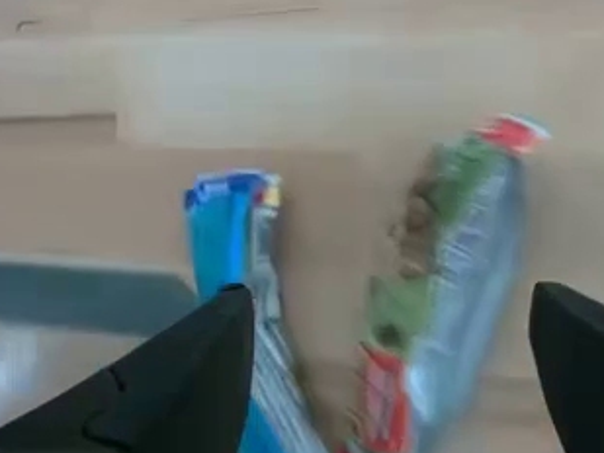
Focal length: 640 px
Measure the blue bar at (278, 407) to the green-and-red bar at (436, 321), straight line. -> 58 mm
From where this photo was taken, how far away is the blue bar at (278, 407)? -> 207 mm
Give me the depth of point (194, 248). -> 223 mm
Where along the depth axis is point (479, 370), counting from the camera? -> 213 mm
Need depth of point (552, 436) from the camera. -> 206 mm
